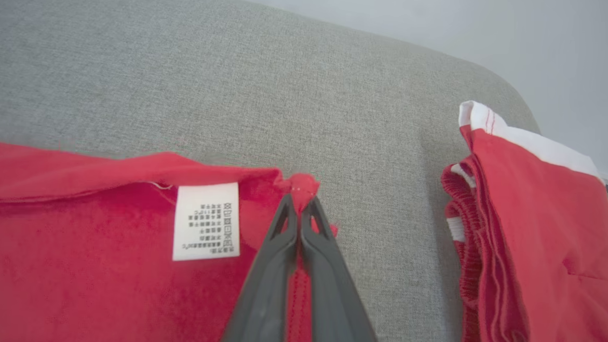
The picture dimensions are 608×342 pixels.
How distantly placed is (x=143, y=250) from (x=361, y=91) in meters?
0.195

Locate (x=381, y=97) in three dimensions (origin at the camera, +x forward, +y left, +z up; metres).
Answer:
(0.227, -0.067, 0.064)

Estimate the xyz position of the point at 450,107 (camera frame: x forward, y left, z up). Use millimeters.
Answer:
(248, -140, 61)

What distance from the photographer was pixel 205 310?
0.117 metres

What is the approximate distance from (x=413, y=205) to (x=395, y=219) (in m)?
0.020

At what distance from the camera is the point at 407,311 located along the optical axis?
0.463 ft

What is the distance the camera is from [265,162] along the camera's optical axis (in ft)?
0.548

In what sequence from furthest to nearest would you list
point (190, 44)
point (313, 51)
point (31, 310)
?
point (313, 51) → point (190, 44) → point (31, 310)

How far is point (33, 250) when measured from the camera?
113 mm

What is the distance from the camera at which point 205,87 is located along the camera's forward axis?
0.619ft

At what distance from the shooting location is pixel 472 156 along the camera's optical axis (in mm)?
144

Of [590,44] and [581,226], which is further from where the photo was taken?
[590,44]

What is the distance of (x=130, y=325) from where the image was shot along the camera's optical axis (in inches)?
4.25

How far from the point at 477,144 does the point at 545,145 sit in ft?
0.239

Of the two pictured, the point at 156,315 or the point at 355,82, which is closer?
the point at 156,315

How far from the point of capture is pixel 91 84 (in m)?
0.170

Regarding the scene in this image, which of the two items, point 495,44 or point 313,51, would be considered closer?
point 313,51

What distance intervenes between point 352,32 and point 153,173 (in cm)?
24.9

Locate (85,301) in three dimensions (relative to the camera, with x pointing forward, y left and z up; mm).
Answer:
(108, 98, -58)

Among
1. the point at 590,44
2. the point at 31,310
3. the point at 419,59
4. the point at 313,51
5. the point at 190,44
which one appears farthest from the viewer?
the point at 590,44

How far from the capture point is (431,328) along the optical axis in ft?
0.457

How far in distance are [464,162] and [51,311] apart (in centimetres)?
22.1

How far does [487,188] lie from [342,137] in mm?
97
